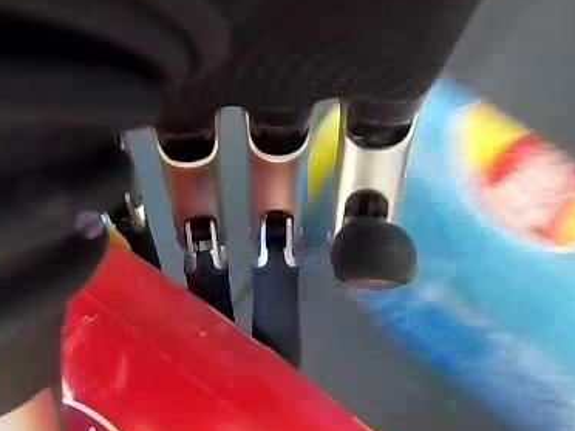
Pixel column 30, row 280 — depth? Report lengths in cm. Format: JSON
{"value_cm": 5.9}

What's the depth of pixel column 549, row 45 in this frame? Report lengths in cm. Format: JSON
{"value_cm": 31.9}

what is distance of pixel column 393, row 93 to the camera
Report lengths in cm. Format: JSON
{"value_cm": 8.9}

Pixel column 385, row 57 and pixel column 30, row 280: distance? Report lengths in cm. Format: JSON
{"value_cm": 5.8}

What's the depth of pixel column 554, row 135 in this frame? Report lengths in cm. Format: JSON
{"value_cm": 31.7}

Would pixel column 149, row 300 be more than 20cm from the camera in this shot? Format: JSON
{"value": false}

